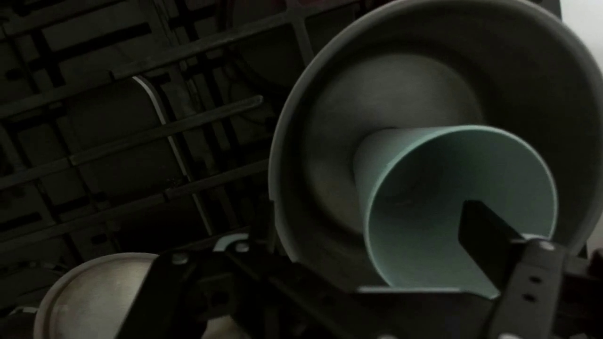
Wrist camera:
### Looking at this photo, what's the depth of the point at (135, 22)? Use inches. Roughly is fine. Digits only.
11

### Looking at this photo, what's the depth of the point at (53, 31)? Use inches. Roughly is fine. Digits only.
11

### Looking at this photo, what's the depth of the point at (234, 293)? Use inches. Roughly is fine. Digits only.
5

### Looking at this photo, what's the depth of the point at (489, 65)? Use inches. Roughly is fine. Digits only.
9

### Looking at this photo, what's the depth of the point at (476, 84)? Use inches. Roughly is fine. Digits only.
10

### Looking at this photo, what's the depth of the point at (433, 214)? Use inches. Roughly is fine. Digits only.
10

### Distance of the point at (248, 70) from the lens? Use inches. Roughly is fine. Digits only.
11

